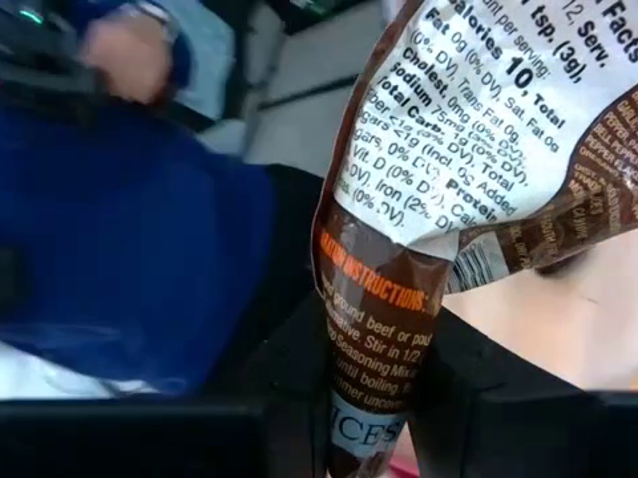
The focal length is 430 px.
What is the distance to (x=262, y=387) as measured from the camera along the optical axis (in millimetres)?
61

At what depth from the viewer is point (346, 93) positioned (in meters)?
2.023

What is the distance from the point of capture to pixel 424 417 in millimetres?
80

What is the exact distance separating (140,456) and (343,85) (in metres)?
2.166

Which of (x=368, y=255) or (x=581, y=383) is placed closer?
(x=368, y=255)

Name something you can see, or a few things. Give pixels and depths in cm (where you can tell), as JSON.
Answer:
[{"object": "brown seasoning-mix packet", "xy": [439, 199], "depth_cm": 6.9}, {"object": "blue garment", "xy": [108, 226]}]

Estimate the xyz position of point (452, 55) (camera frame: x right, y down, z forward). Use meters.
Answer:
(0.021, -0.029, 0.067)

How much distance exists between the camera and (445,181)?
69 millimetres

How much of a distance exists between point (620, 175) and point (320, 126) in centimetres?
205.8

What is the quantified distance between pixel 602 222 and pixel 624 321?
299 mm

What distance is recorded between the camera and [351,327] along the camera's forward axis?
0.074 m

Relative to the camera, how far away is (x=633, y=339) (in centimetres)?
30.8

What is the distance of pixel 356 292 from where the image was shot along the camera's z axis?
0.073m

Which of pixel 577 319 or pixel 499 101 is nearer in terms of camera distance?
pixel 499 101

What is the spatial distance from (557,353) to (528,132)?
1.084 feet

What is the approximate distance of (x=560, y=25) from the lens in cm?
6.4

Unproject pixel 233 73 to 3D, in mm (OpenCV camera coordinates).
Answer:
(-517, -1002, 2621)

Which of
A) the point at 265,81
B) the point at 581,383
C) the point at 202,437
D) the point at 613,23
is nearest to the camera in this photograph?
the point at 202,437
